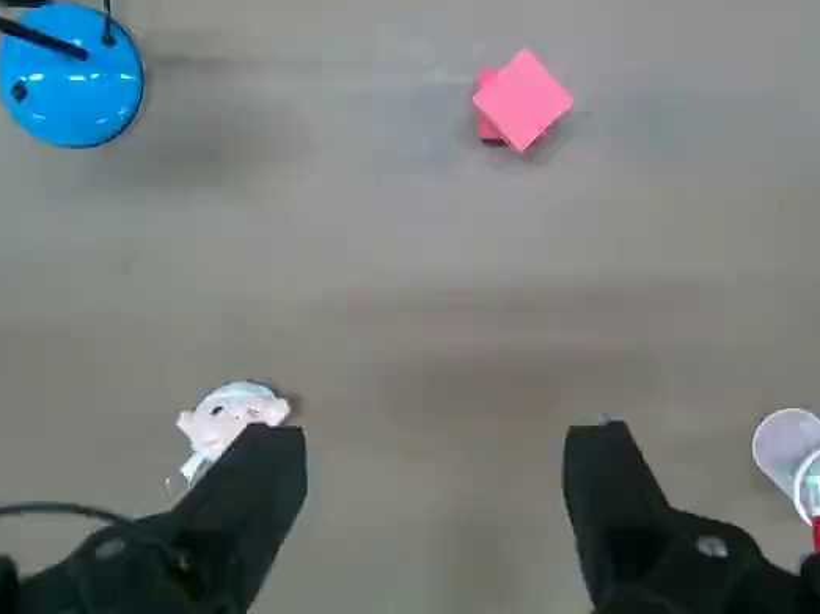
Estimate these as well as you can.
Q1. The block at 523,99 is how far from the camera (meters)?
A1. The camera is 0.49 m from the block at 523,99.

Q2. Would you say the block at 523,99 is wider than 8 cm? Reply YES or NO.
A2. NO.

